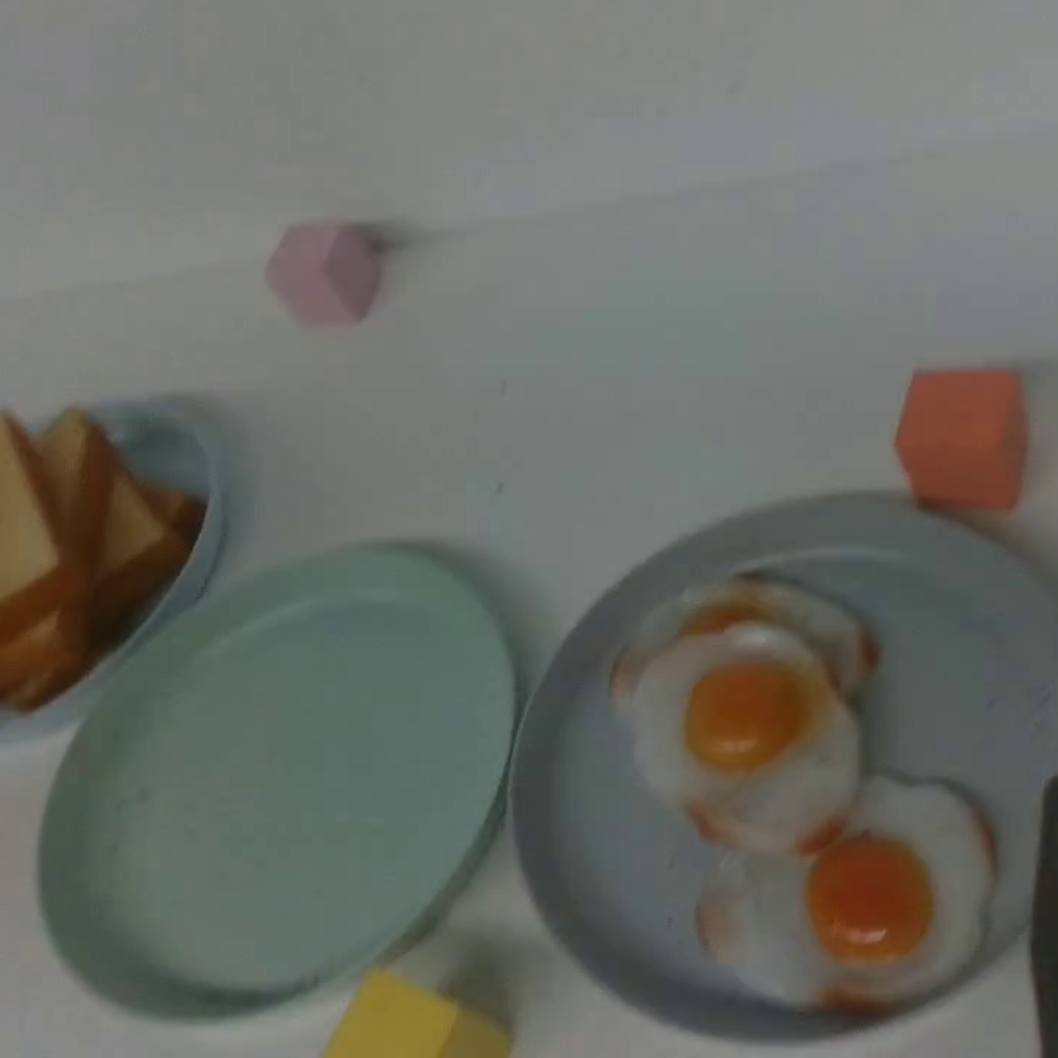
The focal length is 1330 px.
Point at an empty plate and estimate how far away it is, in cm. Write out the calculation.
Position in the image: (279, 763)
Edge pixels: (41, 904), (518, 672)
Size in the image = √((518 − 41)² + (904 − 672)²) = 530 px
True size ≈ 18.3 cm
Depth = focal length × true size / size in the image = 1330 × 18.3 / 530 = 45.9 cm
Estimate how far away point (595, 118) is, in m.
0.577
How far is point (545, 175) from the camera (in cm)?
60.8
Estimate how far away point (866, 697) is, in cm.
42.3
